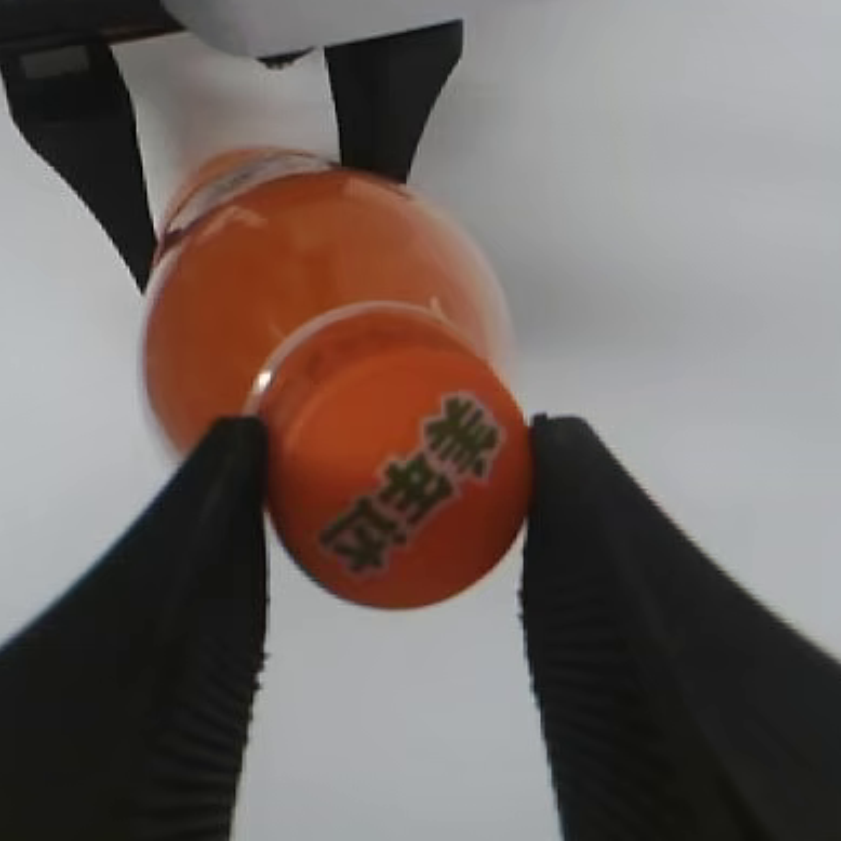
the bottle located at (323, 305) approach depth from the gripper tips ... 3.2 cm
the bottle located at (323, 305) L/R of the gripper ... left
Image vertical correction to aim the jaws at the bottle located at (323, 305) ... up
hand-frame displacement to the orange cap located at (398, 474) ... left 0.0 cm, up 0.6 cm, back 0.2 cm
